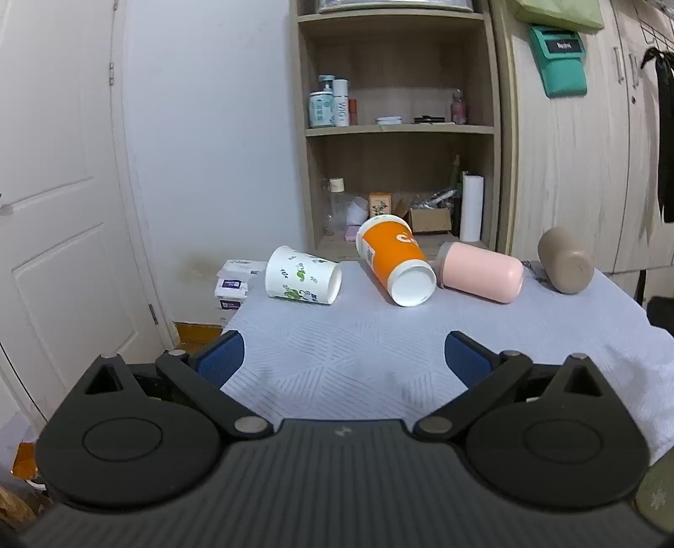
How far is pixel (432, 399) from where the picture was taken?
23.7 cm
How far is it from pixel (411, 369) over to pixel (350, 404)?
7.0 cm
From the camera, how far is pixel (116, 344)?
100.1 cm
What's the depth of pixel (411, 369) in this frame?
27.6 cm
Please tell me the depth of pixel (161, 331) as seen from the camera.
131.5 cm
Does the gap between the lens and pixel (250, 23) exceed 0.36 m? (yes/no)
yes
